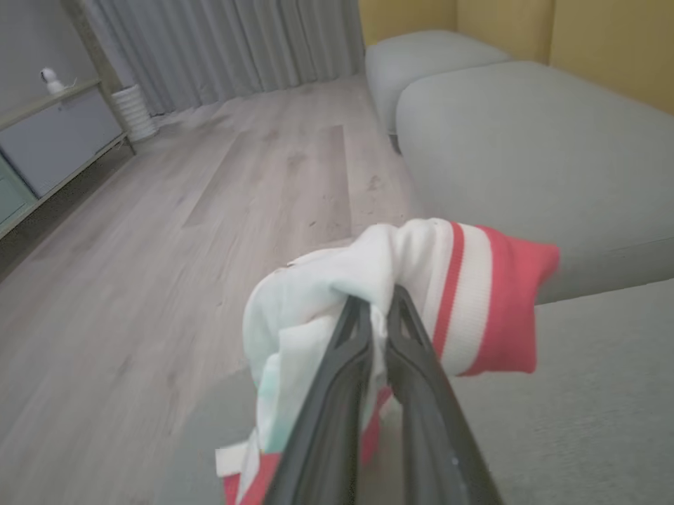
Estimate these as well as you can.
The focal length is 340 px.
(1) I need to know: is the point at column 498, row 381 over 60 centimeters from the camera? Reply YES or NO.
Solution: NO
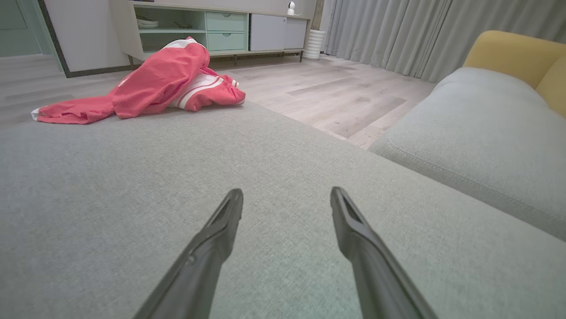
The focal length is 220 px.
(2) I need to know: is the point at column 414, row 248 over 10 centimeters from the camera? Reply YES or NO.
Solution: YES
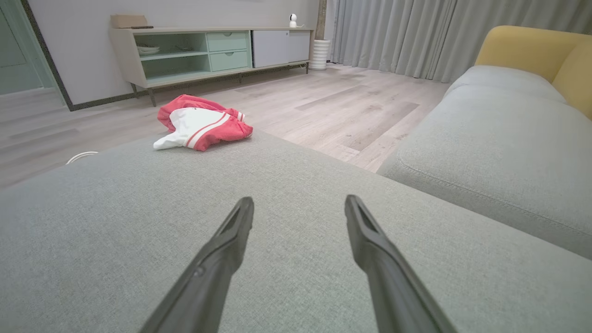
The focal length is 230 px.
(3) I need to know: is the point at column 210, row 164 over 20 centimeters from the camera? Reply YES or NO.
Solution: YES
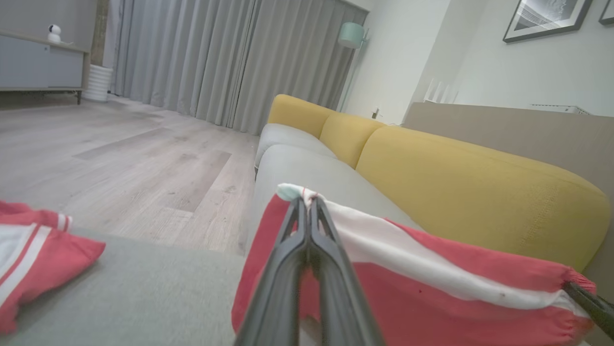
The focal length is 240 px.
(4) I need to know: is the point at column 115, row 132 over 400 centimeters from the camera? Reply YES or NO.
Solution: NO
